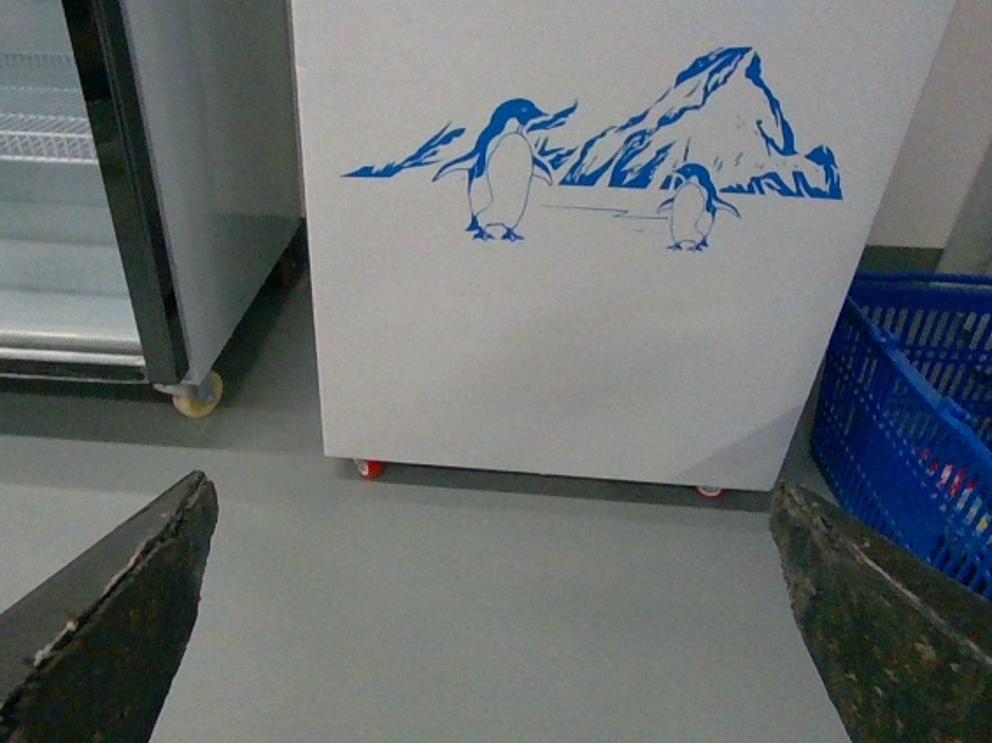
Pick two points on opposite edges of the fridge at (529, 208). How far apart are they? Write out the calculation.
True size ≈ 49.5 cm
Edges: (305, 208), (877, 208)
Size in pixels = 877 - 305 = 572 px
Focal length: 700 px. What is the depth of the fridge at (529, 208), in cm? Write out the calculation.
Depth = focal length × true size / size in pixels = 700 × 49.5 / 572 = 60.6 cm
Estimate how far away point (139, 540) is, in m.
0.081
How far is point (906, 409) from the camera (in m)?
0.677
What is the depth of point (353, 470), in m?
0.836
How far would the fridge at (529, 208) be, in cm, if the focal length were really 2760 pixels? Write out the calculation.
Depth = focal length × true size / size in pixels = 2760 × 49.5 / 572 = 238.8 cm
